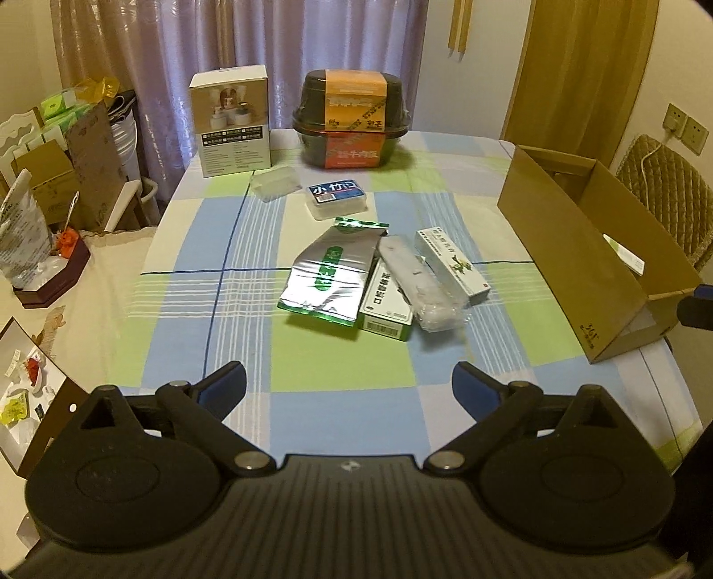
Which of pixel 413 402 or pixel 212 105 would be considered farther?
pixel 212 105

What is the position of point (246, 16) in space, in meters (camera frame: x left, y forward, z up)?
(0.445, 1.024, 1.146)

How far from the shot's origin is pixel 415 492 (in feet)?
0.17

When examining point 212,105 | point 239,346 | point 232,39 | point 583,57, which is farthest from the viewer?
point 232,39

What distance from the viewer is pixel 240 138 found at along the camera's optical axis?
52.0 cm

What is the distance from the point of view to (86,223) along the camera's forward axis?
854 mm

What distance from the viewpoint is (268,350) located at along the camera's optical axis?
1.116 feet

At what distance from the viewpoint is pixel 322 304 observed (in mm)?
342

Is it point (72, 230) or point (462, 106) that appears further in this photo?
point (462, 106)

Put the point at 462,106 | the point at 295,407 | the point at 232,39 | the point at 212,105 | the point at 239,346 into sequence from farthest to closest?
the point at 232,39
the point at 462,106
the point at 212,105
the point at 239,346
the point at 295,407

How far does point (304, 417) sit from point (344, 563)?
0.899 feet

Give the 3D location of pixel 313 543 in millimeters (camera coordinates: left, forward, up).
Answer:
(6, 40, -40)

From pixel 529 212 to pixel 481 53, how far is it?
68.2 centimetres

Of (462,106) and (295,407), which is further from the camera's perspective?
(462,106)

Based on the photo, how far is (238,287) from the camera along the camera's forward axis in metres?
0.40

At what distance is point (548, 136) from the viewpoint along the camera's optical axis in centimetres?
77.0

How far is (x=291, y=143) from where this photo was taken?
2.162 feet

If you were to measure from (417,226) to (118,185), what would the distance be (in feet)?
4.06

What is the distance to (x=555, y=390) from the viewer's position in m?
0.32

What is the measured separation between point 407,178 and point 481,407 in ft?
1.76

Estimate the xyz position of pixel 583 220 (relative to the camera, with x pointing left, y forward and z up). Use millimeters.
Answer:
(-290, 337, 80)

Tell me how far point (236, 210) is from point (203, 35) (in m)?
1.16

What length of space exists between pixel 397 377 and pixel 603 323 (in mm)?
263
